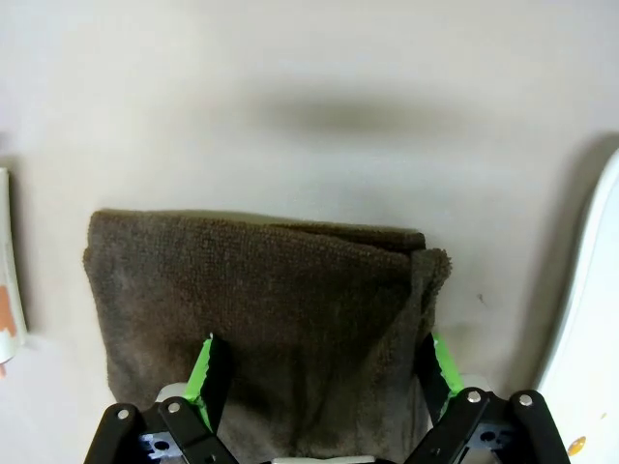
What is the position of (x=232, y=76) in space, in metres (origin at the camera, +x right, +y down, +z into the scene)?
(-0.031, -0.066, 0.132)

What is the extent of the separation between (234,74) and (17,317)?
0.190 metres

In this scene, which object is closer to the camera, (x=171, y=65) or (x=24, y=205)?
(x=171, y=65)

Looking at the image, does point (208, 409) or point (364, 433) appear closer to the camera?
point (208, 409)

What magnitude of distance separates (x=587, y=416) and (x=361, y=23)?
0.250 metres

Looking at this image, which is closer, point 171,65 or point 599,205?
point 599,205

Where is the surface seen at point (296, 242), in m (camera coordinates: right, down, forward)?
(-0.005, 0.001, 0.121)

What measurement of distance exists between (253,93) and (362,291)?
0.088 m

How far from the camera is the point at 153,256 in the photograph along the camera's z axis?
13.2 cm

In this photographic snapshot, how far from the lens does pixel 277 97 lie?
13.2 centimetres

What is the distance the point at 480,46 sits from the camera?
0.392 ft

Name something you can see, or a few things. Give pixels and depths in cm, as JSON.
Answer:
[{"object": "brown cloth", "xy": [271, 280], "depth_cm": 12.6}]

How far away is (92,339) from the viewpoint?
165 millimetres

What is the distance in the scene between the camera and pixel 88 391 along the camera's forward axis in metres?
0.174

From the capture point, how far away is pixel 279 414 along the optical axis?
0.140 m

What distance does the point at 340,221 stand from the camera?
14.0 cm

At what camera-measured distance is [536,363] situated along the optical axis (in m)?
0.144

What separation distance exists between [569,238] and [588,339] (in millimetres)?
62
